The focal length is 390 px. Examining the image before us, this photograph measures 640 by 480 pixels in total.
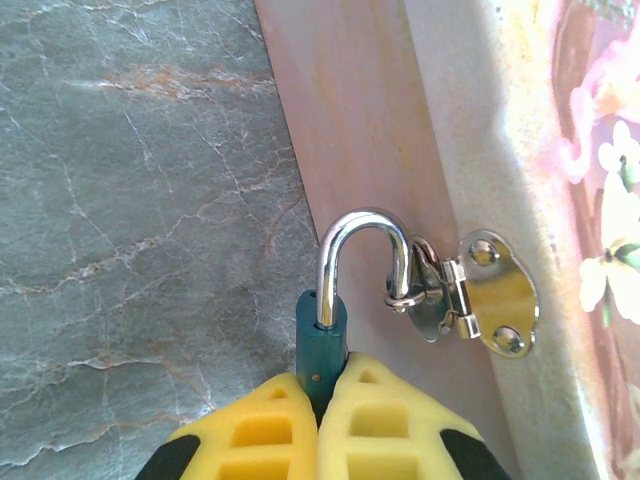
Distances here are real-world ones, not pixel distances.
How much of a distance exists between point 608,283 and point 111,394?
121 mm

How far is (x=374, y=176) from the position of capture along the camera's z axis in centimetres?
9.6

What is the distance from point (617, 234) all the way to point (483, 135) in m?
0.029

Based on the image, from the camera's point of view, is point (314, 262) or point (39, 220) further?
point (314, 262)

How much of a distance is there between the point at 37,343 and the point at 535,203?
12.1cm

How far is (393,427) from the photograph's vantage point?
7.1cm

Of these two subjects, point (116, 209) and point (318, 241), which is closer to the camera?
point (116, 209)

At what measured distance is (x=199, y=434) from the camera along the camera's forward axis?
0.213 feet

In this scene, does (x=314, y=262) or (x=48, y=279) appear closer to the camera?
(x=48, y=279)

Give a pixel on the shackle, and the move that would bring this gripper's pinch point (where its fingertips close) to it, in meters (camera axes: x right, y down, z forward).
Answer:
(365, 223), offset (0.009, -0.038, -0.016)

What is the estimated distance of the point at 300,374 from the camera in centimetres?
8.2

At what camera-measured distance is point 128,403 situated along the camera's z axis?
0.111 meters

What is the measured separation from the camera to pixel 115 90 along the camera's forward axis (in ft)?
0.382

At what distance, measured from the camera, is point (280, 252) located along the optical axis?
0.436 feet

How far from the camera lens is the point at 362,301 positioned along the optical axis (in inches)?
4.51

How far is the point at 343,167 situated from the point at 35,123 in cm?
8.6

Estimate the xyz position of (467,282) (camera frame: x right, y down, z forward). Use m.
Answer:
(0.028, 0.008, 0.072)

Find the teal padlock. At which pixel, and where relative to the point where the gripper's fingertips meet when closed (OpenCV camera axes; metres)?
(320, 335), offset (0.000, -0.016, -0.016)

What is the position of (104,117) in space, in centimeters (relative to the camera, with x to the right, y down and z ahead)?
(-6.2, -3.6, 11.5)
